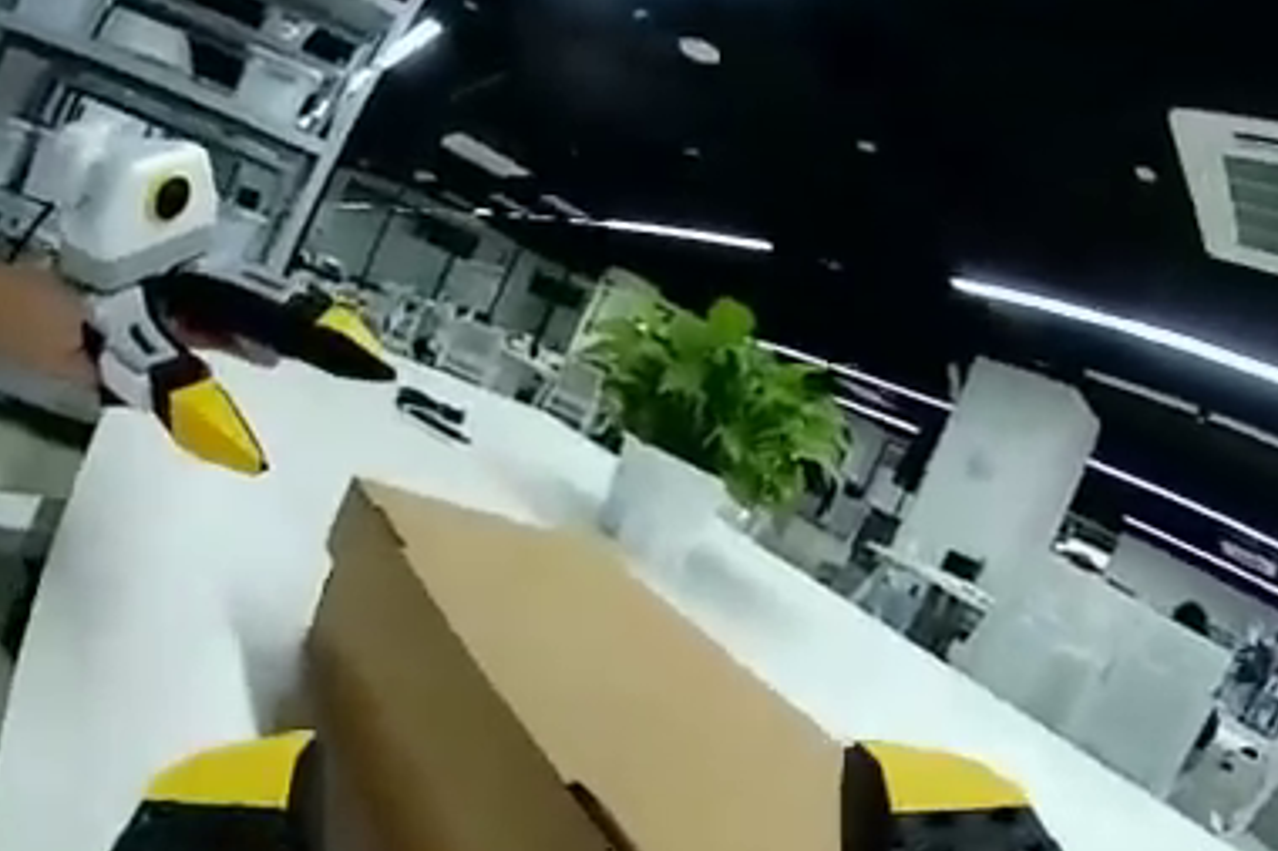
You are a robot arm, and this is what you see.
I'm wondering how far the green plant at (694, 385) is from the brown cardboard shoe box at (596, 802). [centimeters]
The distance is about 69.6 centimeters.
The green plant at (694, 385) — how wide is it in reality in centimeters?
I'd say 17.3 centimeters.
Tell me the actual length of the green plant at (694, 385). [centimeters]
30.7 centimeters or so.
